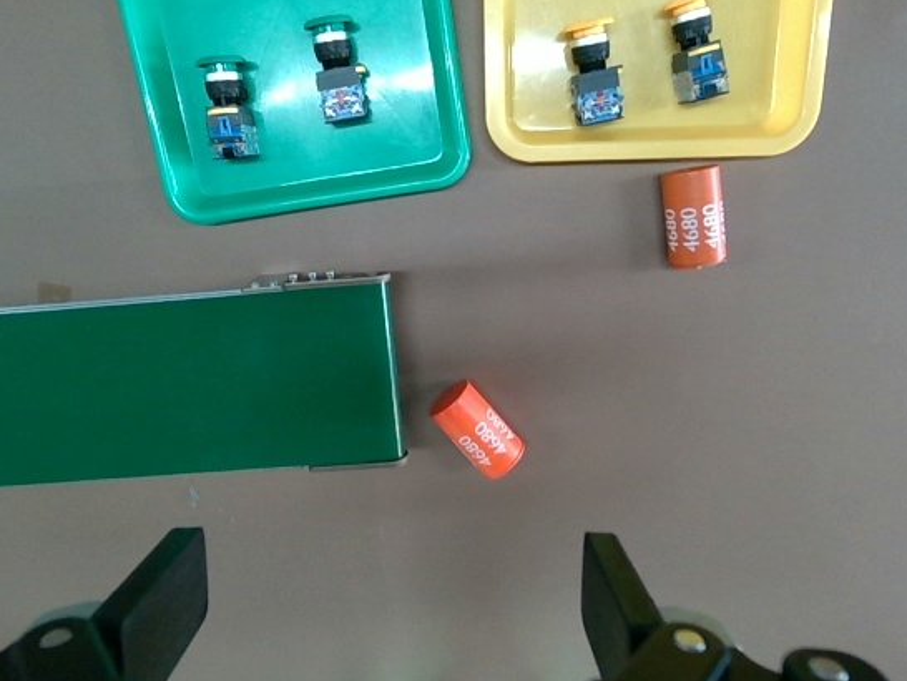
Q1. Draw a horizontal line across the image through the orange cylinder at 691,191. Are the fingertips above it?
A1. No.

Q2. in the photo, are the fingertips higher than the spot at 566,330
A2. No.

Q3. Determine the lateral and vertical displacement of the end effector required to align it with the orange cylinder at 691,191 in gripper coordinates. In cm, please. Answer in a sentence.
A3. The gripper should go 21.4 centimetres to the right and 11.7 centimetres up.

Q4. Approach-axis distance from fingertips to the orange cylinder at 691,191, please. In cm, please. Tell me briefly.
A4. Approx. 36.4 centimetres.

